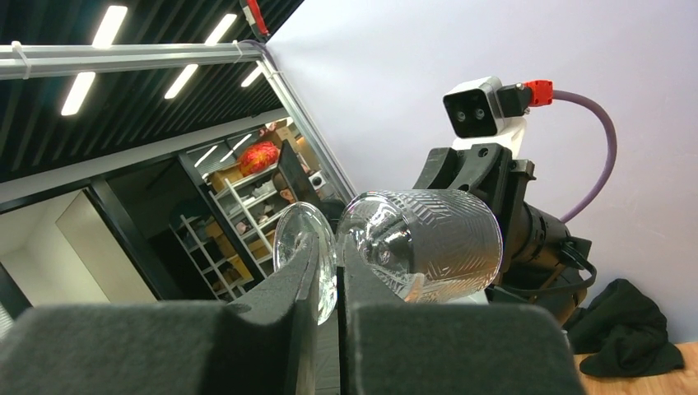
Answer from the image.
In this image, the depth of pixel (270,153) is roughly 4.77 m.
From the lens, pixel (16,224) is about 3.41 m away.
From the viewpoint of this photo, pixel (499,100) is 0.27 m away.
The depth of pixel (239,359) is 0.04 m.
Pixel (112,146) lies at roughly 3.69 m from the camera.
